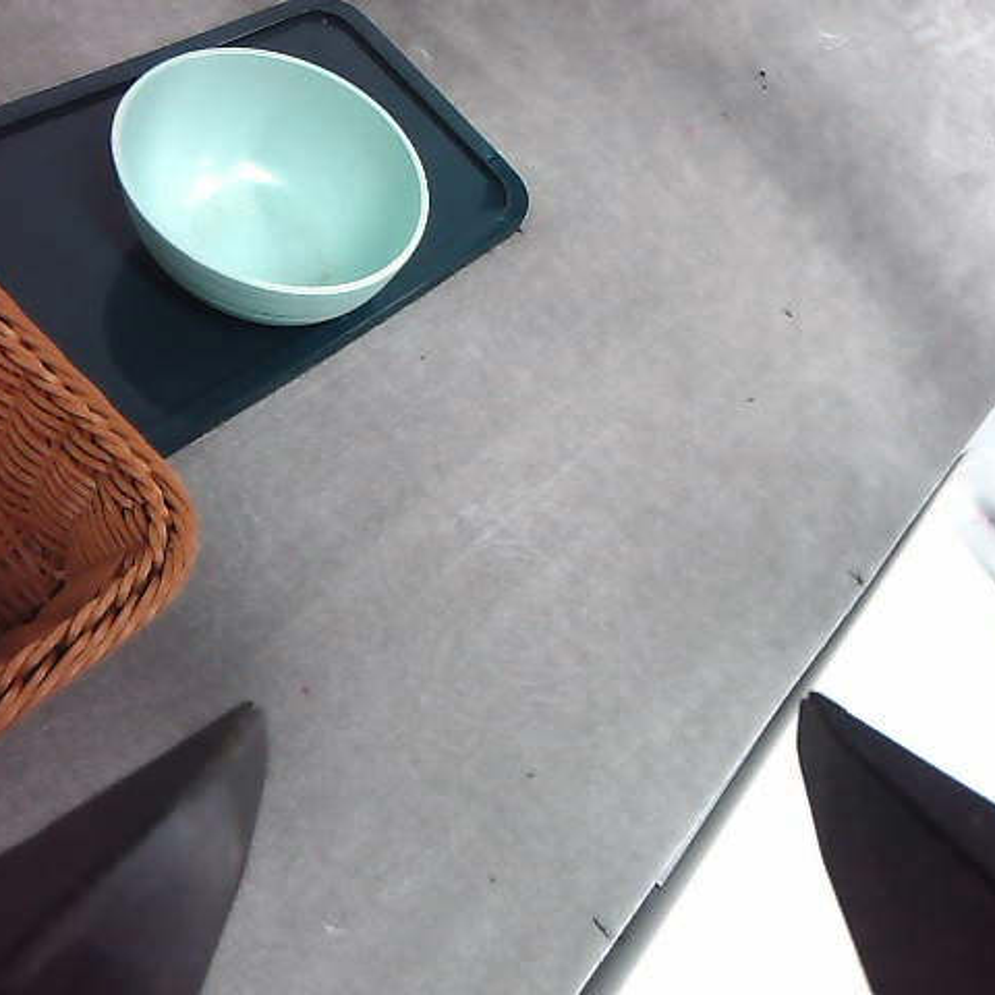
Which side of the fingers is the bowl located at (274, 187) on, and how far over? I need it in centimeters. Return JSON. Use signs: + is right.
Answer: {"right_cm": -12}
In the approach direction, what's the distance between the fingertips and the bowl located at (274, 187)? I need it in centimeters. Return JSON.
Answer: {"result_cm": 34}
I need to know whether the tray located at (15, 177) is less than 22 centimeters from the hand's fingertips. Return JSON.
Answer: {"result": false}
